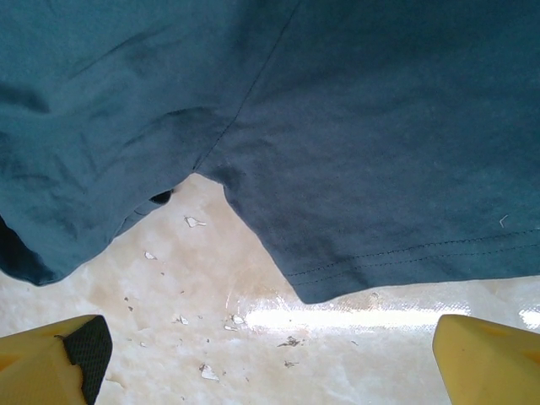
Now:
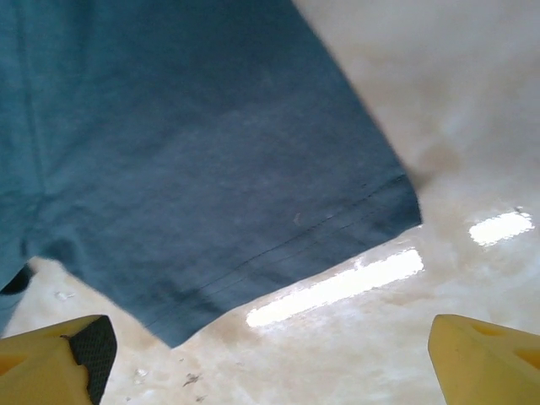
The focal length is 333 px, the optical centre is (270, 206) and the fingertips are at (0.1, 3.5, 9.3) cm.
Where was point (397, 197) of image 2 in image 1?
out of view
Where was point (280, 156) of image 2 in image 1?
[514, 156]
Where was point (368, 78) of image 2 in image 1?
out of view
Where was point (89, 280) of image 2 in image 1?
[246, 213]
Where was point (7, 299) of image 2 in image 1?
[151, 206]
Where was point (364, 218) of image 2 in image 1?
out of view
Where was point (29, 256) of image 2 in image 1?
[199, 173]
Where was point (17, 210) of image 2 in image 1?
[203, 126]
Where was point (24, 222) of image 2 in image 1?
[207, 139]
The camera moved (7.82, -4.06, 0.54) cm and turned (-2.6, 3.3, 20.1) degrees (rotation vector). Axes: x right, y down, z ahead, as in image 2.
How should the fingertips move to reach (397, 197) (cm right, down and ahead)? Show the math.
In image 1: out of view, so can't triangulate
Estimated depth ≈ 13.1 cm
Right of the camera = (x - centre x) * depth / focal length = (397 - 270) * 13.1 / 333 = 5.0 cm
Down from the camera = (y - centre y) * depth / focal length = (197 - 206) * 13.1 / 333 = -0.4 cm
Offset = (right, down, depth) - fingertips = (5.0, -0.4, 13.1) - (0.1, 3.5, 9.3) = (4.9, -3.9, 3.8) cm
Between the fingers? no
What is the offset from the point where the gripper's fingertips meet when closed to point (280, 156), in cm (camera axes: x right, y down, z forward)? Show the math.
In image 1: (514, 156)
Lens distortion: small
Corrected for the turn = (514, 156) rotated by (2.6, -3.3, -20.1) degrees = (456, 67)
Parallax in x = 456 - 280 = 176 px
Pixels from centre = 456 - 270 = 186 px
Depth = (focal length * move right - pixels from centre * move ahead) / parallax = (333 * 7.82 - 186 * 0.54) / 176 = (2604.06 - 100.44) / 176 = 2503.62 / 176 = 14.2 cm
Right of the camera = (x - centre x) * depth / focal length = (280 - 270) * 14.2 / 333 = 0.4 cm
Down from the camera = (y - centre y) * depth / focal length = (156 - 206) * 14.2 / 333 = -2.1 cm
Offset = (right, down, depth) - fingertips = (0.4, -2.1, 14.2) - (0.1, 3.5, 9.3) = (0.3, -5.6, 4.9) cm
Between the fingers? no
